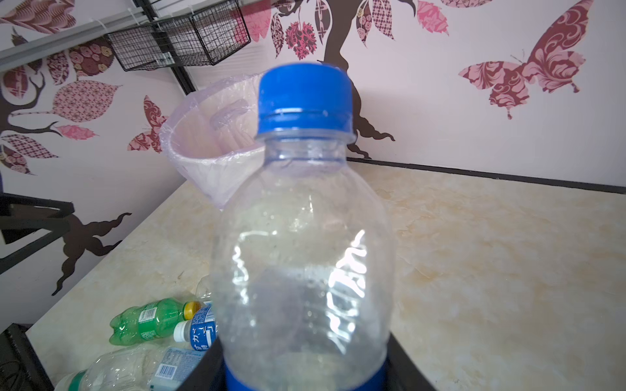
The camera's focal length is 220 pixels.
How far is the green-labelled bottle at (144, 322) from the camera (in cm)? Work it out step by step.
Physical size ~ 15.3 cm
Edges: (113, 330), (197, 309)
Size in the image = sqrt((197 - 113)**2 + (330 - 309)**2) = 87 px
Distance from the camera = focal length * physical size / size in the image = 220 * 15.3 / 87 = 38.7 cm
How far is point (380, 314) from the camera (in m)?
0.070
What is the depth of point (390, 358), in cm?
6.2
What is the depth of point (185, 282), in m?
0.498
